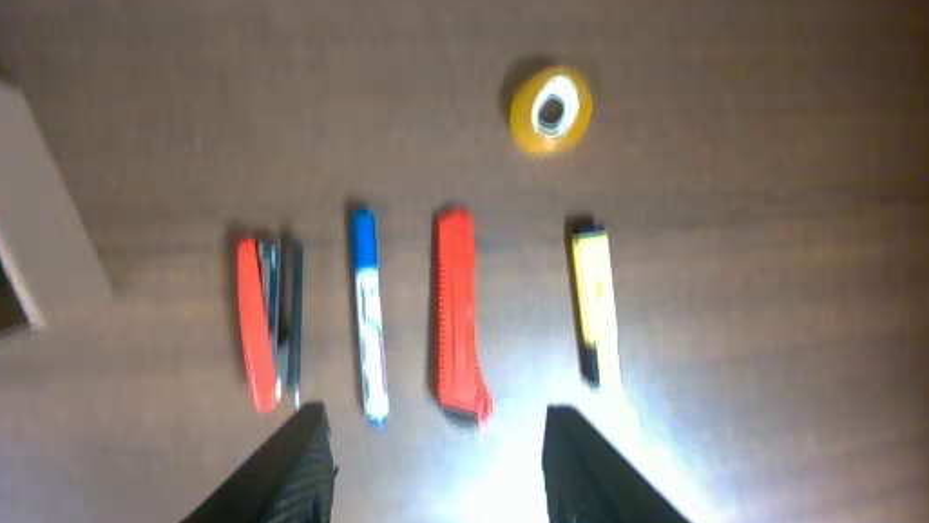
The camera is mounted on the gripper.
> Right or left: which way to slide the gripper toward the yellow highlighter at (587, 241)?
right
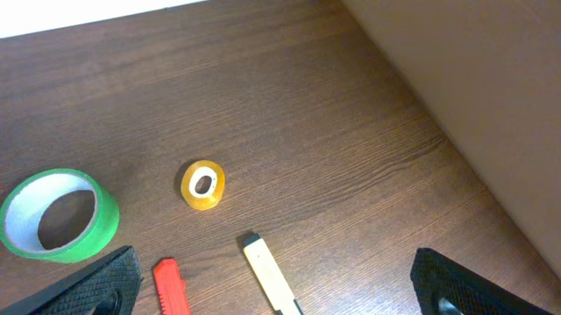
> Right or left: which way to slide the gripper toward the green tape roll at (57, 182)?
left
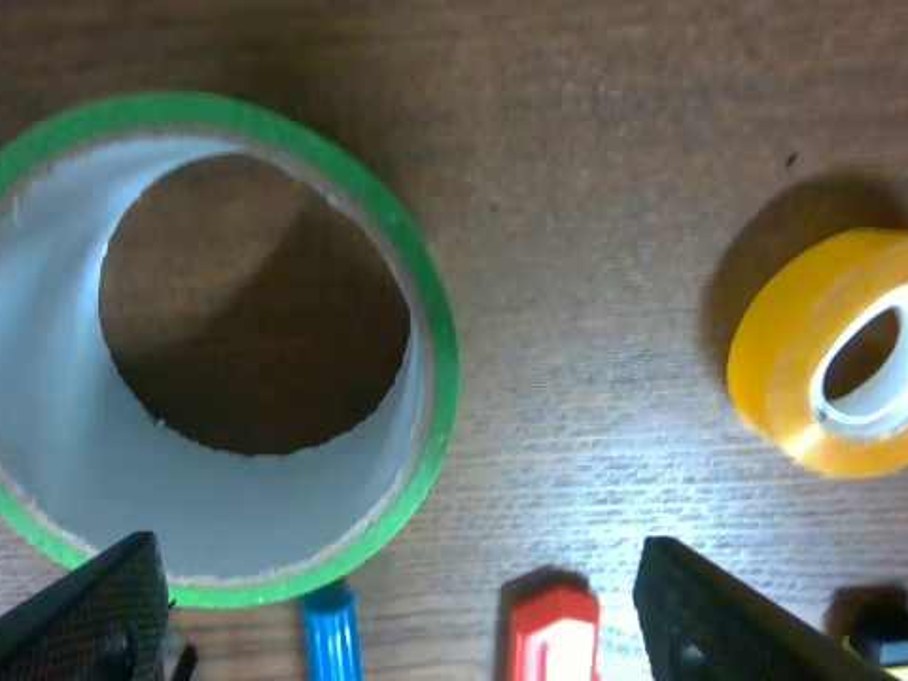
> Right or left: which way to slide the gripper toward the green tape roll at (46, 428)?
left
